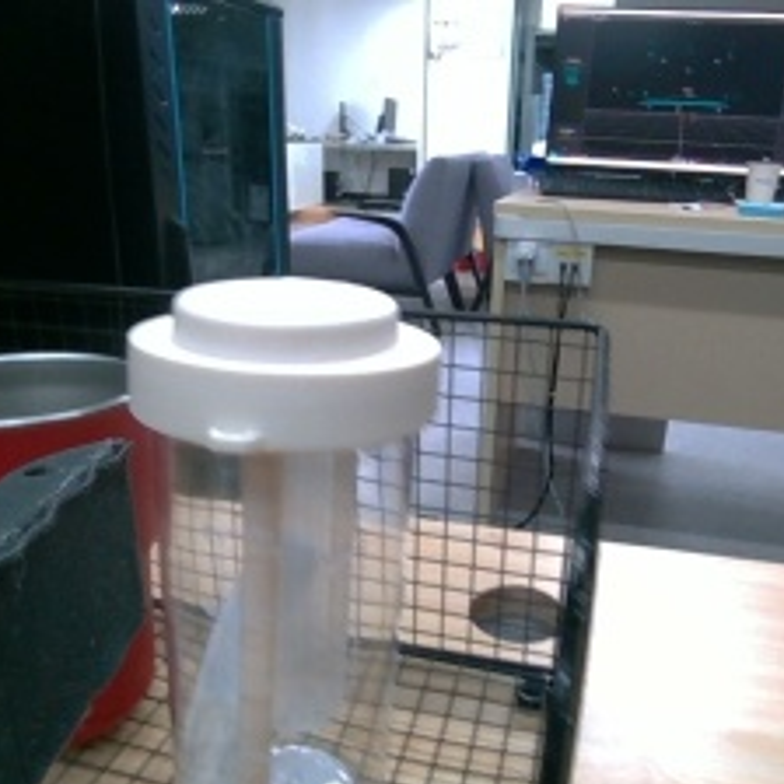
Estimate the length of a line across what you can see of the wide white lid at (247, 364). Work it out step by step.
Real span ≈ 7.6 cm
Endpoints: (131, 364), (435, 364)
Span in the image = 435 - 131 = 304 px
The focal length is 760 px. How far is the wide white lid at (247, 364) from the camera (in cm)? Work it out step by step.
Distance = focal length * real span / span in the image = 760 * 7.6 / 304 = 19.0 cm
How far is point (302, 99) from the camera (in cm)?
456.5
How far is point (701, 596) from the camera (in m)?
0.410
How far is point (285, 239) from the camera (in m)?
1.876
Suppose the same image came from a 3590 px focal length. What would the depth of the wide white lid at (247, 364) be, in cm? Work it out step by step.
Distance = focal length * real span / span in the image = 3590 * 7.6 / 304 = 89.8 cm
